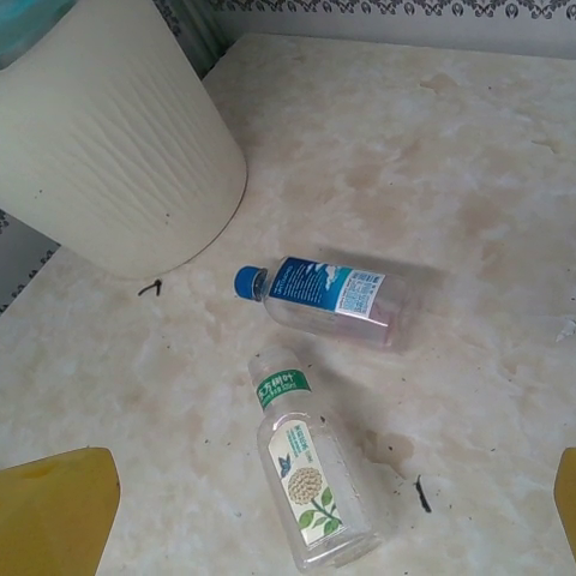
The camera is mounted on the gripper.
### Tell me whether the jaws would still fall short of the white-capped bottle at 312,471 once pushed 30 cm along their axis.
no

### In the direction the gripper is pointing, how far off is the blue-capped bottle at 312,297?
26.6 cm

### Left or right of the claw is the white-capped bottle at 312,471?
left

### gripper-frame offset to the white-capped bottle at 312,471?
1.4 cm left, then 16.1 cm down, then 15.3 cm forward

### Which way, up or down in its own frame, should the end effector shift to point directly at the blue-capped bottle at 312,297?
down

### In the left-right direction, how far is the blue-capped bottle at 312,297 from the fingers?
1.7 cm left

